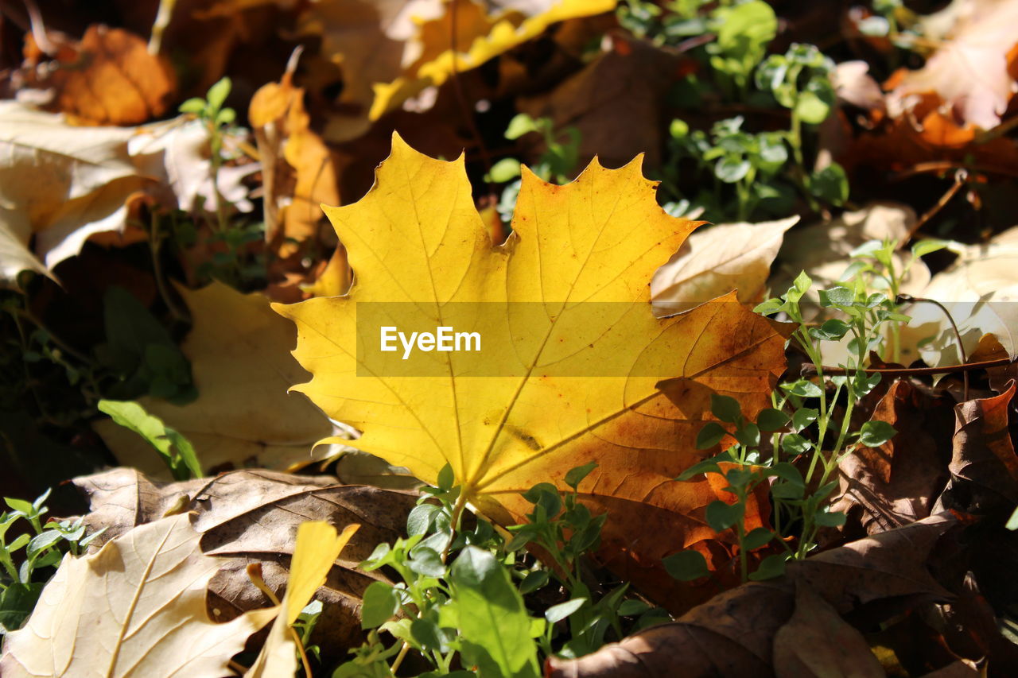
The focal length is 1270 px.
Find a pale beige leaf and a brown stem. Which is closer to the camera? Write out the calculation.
Pale beige leaf: at (232, 390), depth: about 37.3 cm
Brown stem: at (908, 372), depth: about 30.2 cm
Depths: 30.2 < 37.3
Closer: brown stem
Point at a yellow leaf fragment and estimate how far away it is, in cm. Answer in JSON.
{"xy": [534, 343], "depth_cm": 29.0}
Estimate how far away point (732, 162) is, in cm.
39.1
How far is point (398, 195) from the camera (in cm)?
28.6
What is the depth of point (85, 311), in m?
0.417
